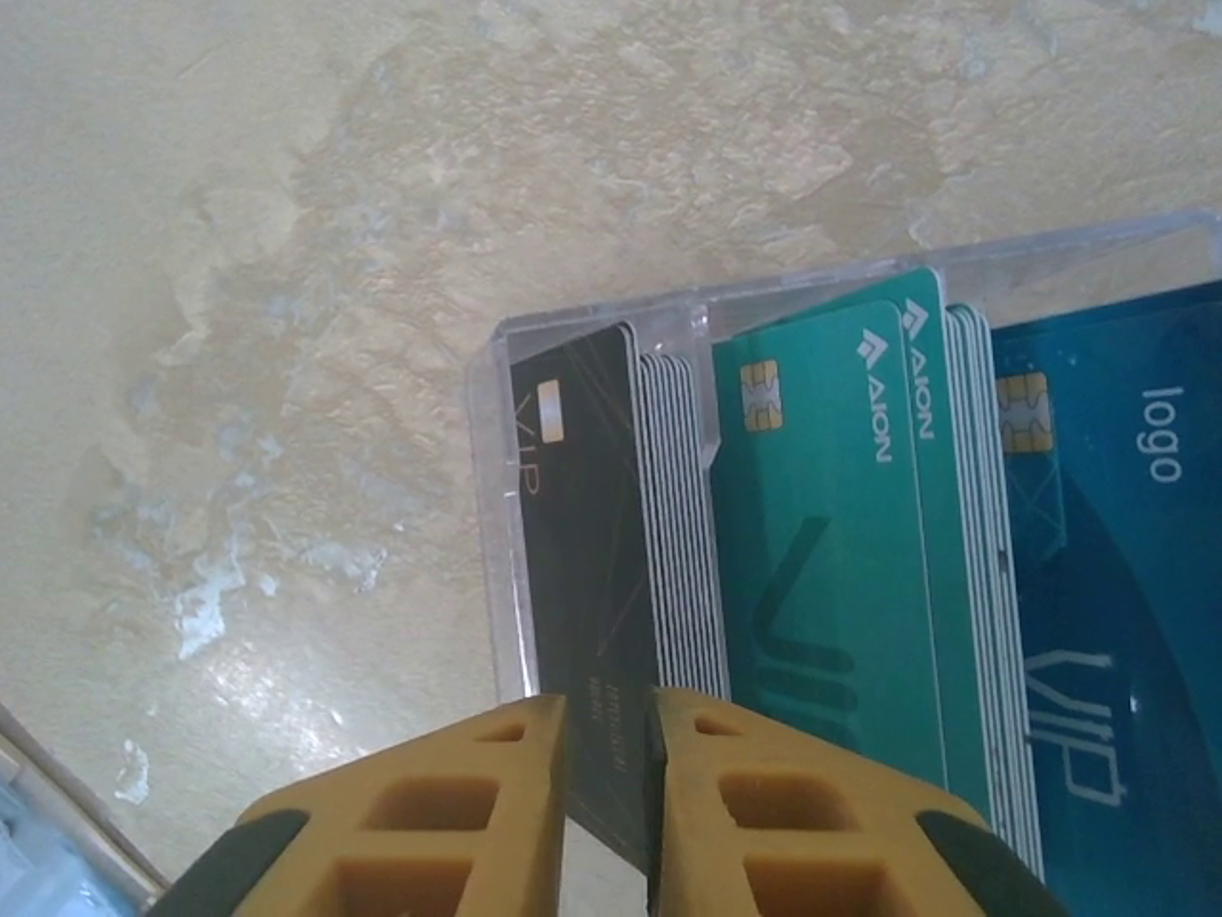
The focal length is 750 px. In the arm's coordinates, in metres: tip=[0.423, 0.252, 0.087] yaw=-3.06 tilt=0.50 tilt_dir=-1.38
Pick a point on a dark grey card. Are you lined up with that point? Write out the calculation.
Dark grey card: at (583, 537)
Spot straight below the gripper: (619, 685)
Offset right in the picture ≈ -0.006 m
Offset up in the picture ≈ 0.022 m
Picture right, in the arm's axes = (cos(yaw), sin(yaw)) = (cos(-3.06), sin(-3.06)) = (-0.997, -0.082)
Picture up, in the arm's axes = (-sin(yaw), cos(yaw)) = (0.082, -0.997)
Move = offset right × picture right + offset up × picture up = -0.006 × (-0.997, -0.082) + 0.022 × (0.082, -0.997) = (0.008, -0.021) m
Goal = tip + move = (0.423, 0.252) + (0.008, -0.021) = (0.431, 0.231) m
Length of the move = √(0.008² + (-0.021)²) = 0.022 m
Lined up (within 0.02 m)? 0.022 ≥ 0.02, so no
